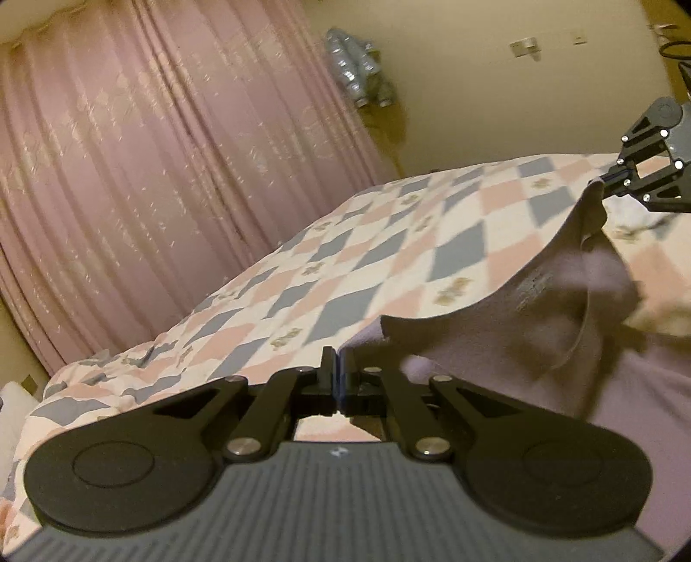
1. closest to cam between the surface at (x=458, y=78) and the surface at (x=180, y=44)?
the surface at (x=180, y=44)
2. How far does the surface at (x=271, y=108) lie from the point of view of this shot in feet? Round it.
6 feet
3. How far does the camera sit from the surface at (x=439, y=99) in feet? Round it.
6 feet
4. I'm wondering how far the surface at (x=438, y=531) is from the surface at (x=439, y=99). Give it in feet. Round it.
8 feet
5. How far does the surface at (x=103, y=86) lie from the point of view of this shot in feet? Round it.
4 feet
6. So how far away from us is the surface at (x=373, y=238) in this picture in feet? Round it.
3 feet
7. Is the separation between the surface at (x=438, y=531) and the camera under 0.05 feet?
nope
